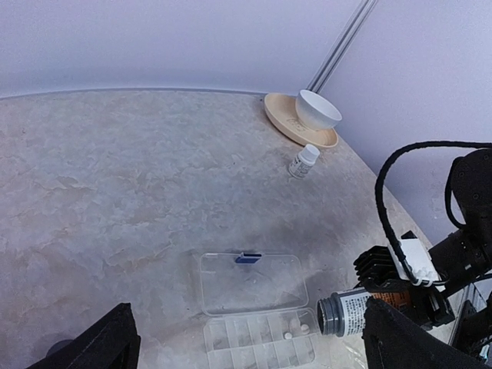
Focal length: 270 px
Reading across the image the way English is read, which one comes later, the blue clip or the grey pill bottle at (340, 311)?
A. the grey pill bottle
B. the blue clip
-> A
To drag the blue clip away from the grey pill bottle at (340, 311), should I pull it rightward in the picture?
A. no
B. yes
-> A
